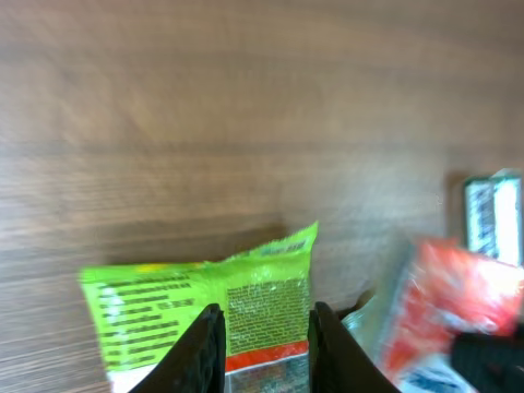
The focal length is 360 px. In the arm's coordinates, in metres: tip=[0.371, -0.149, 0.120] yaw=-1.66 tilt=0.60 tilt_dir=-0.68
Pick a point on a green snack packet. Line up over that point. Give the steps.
Green snack packet: at (149, 298)
Going straight down, the gripper lands at: (194, 259)
Offset right in the image ≈ -0.025 m
Offset up in the image ≈ -0.018 m
Image right, in the arm's axes = (cos(yaw), sin(yaw)) = (cos(-1.66), sin(-1.66)) = (-0.089, -0.996)
Image up, in the arm's axes = (-sin(yaw), cos(yaw)) = (0.996, -0.089)
Move = offset right × image right + offset up × image up = -0.025 × (-0.089, -0.996) + (-0.018) × (0.996, -0.089) = (-0.016, 0.027) m
Target = tip + move = (0.371, -0.149) + (-0.016, 0.027) = (0.355, -0.122) m
Distance to move = √((-0.016)² + 0.027²) = 0.031 m
Already lined up (within 0.02 m)? 0.031 ≥ 0.02, so no
